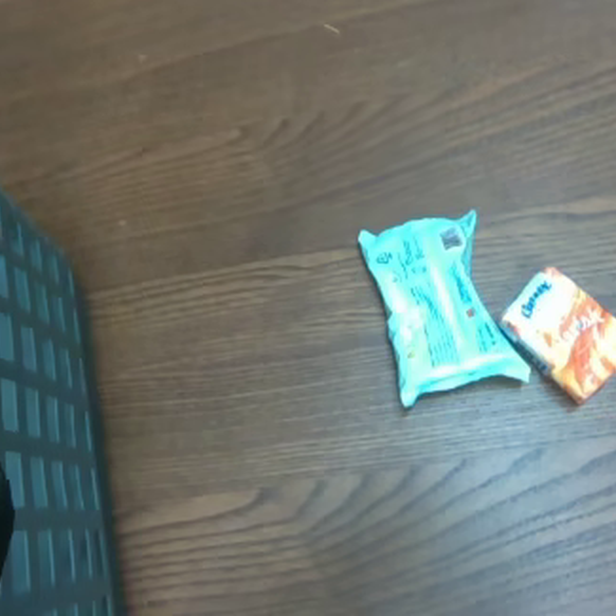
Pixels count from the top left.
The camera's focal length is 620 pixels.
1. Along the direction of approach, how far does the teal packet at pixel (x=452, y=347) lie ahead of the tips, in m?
0.262 m
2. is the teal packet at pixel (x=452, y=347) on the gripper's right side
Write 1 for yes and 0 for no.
1
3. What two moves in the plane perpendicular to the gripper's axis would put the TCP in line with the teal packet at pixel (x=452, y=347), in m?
0.080 m to the right / 0.141 m down
